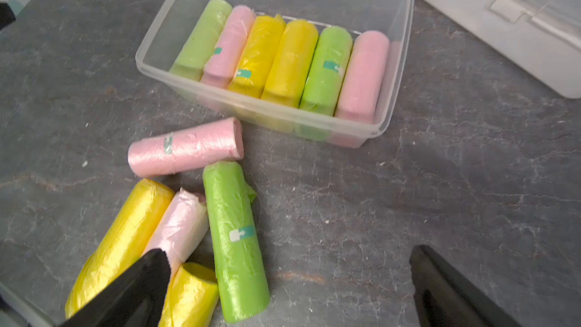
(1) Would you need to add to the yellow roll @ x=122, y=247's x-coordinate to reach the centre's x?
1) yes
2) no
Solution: 1
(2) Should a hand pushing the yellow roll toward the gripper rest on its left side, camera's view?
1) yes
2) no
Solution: 1
